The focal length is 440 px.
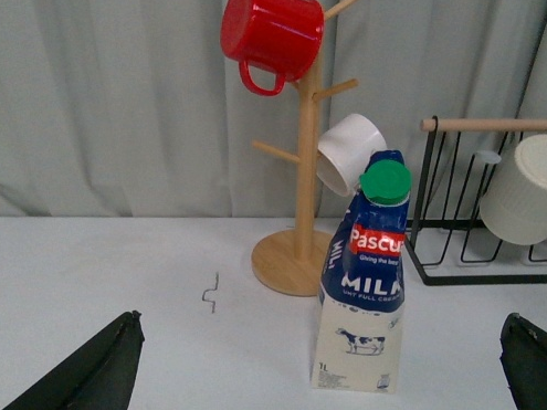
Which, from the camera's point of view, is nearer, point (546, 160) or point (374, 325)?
point (374, 325)

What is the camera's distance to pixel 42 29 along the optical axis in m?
0.482

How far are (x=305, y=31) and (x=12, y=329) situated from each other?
413 millimetres

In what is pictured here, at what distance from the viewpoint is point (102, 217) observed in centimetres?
64.5

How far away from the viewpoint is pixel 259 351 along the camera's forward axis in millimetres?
424

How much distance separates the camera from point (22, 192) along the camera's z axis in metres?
0.615

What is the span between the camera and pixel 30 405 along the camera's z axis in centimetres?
6.9

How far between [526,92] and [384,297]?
397 millimetres

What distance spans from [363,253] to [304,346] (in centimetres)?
17.6

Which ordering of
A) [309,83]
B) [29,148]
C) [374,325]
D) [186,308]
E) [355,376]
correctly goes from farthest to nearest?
[29,148]
[186,308]
[309,83]
[355,376]
[374,325]

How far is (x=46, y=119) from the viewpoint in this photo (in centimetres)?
54.0

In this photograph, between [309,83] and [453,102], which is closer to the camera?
[309,83]

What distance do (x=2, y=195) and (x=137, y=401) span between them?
1.325ft

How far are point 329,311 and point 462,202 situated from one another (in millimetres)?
374

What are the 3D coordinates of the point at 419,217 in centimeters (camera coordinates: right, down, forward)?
(17.8, 1.5, 53.8)

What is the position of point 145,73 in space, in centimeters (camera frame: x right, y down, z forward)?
(-14.6, -15.0, 50.8)

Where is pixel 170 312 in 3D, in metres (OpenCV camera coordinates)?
(-0.111, 0.116, 0.473)

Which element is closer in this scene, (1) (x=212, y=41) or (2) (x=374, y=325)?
(2) (x=374, y=325)

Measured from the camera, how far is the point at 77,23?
488 millimetres

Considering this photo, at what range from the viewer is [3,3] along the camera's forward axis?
1.533ft

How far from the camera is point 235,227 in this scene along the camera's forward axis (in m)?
0.619

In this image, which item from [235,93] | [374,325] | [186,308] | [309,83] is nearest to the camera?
[374,325]

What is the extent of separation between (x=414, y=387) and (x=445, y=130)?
0.890ft
